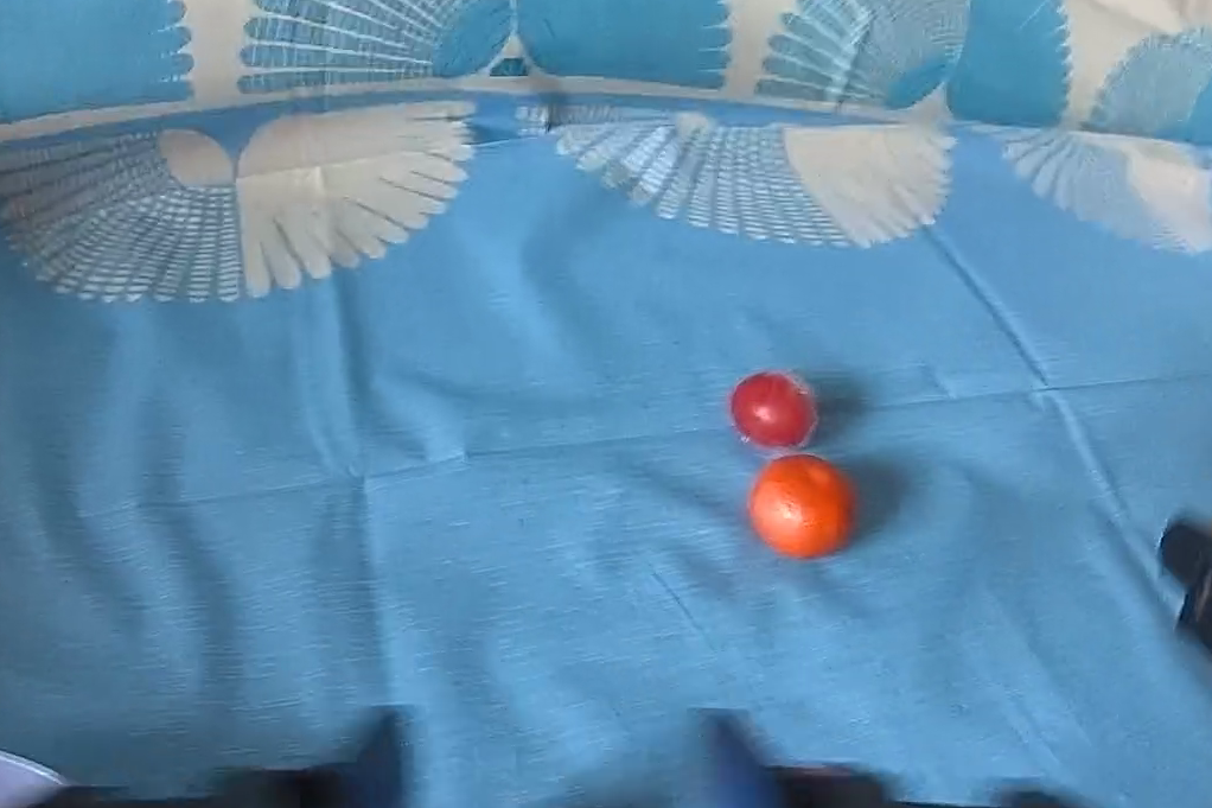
[INFO] the red fruit at <772, 409> z distance from camera (mm): 320
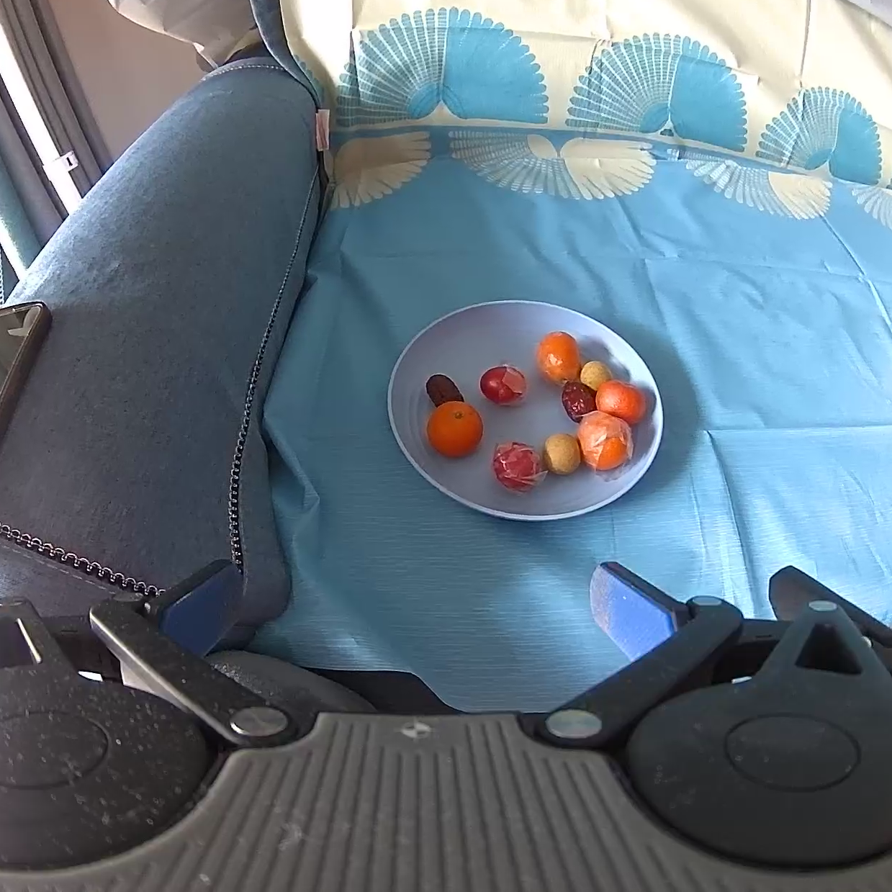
[INFO] the oval orange fruit at <453, 425> z distance from camera (mm): 361
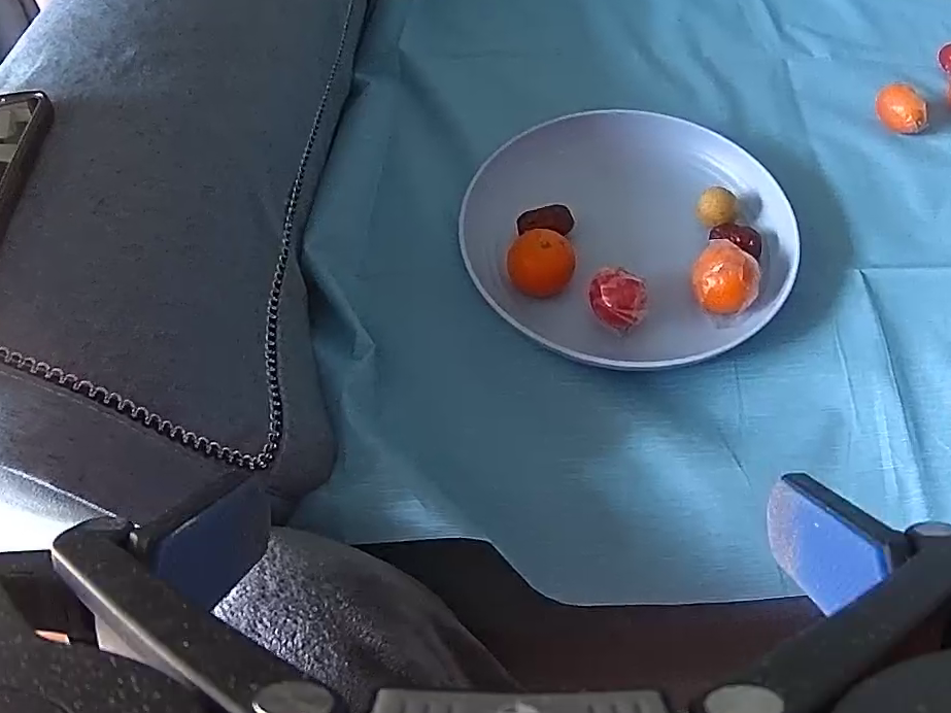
[INFO] the red fruit at <616, 292> z distance from camera (mm): 408
